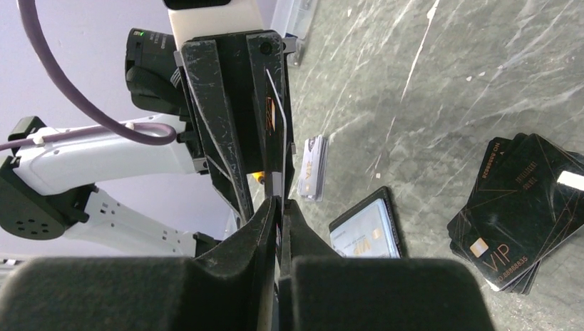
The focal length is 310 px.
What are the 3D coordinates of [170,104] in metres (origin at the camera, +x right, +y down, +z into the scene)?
(-0.114, -0.057, 0.288)

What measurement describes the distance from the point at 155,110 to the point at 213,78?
14.4 centimetres

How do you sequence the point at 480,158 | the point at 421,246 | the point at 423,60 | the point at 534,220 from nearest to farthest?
the point at 534,220 < the point at 480,158 < the point at 421,246 < the point at 423,60

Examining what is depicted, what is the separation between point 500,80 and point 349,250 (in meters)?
0.205

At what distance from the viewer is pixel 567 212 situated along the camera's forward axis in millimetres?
161

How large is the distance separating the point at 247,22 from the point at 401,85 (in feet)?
0.578

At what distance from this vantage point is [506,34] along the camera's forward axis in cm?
21.4

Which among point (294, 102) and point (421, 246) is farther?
point (294, 102)

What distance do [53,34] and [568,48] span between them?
80.4 centimetres

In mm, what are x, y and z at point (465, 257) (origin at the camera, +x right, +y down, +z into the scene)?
(119, 63, 210)

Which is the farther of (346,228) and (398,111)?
(346,228)

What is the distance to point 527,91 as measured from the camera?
0.640ft

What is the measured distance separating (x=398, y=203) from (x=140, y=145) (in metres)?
0.263

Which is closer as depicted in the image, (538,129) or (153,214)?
(538,129)

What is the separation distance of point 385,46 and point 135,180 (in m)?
0.679

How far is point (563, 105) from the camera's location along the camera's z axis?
175 mm

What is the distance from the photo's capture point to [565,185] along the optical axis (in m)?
0.164

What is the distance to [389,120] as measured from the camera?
1.039 ft

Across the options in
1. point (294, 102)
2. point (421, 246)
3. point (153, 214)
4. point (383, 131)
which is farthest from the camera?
point (153, 214)

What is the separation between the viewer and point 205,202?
866 mm

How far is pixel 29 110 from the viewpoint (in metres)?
0.651

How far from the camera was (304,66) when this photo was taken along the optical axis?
0.568 meters

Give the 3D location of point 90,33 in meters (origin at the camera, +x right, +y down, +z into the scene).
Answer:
(-0.419, -0.275, 0.640)
